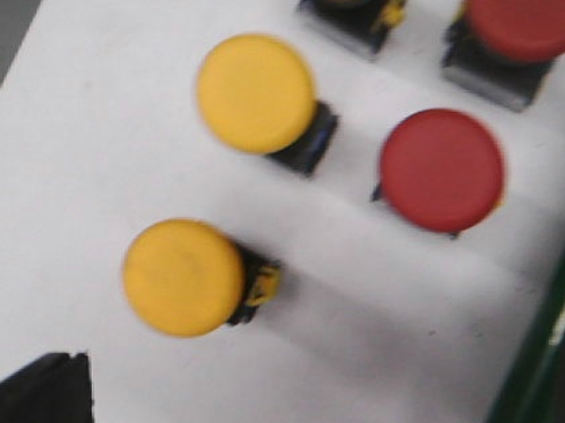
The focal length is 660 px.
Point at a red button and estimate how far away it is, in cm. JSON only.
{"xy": [440, 159], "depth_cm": 19.8}
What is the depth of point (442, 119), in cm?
19.8
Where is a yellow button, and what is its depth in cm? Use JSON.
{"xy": [255, 82], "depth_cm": 20.4}
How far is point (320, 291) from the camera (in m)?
0.273
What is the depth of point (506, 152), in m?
0.269
